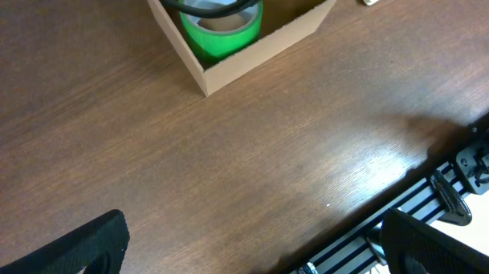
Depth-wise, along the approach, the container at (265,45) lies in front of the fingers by 25.1 cm.
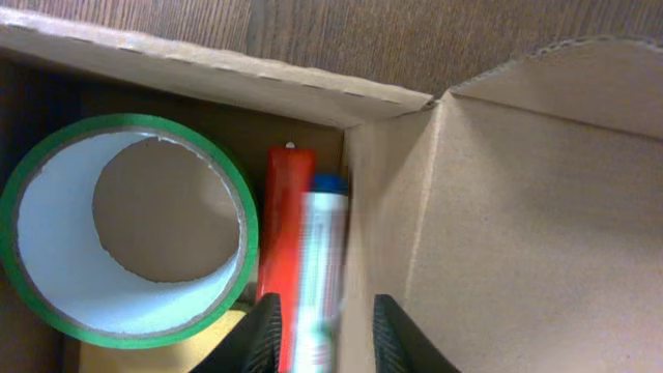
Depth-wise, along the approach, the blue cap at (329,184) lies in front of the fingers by 7.0 cm.
